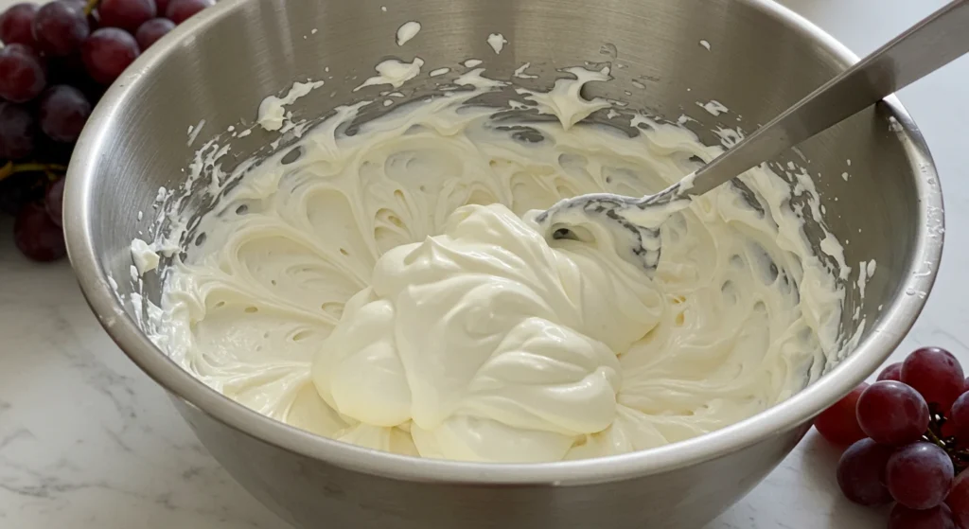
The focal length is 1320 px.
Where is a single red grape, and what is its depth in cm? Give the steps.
Position in the image: (920, 475)
Endpoints: (888, 486), (952, 463)
Apparent size = sqrt((952 - 888)**2 + (486 - 463)**2) = 68 px
True size ~ 2.2 cm
Distance = focal length * true size / apparent size = 1320 * 2.2 / 68 = 42.7 cm
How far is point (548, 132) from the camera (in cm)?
57.3
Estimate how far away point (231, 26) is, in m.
0.497
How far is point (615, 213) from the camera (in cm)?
52.8
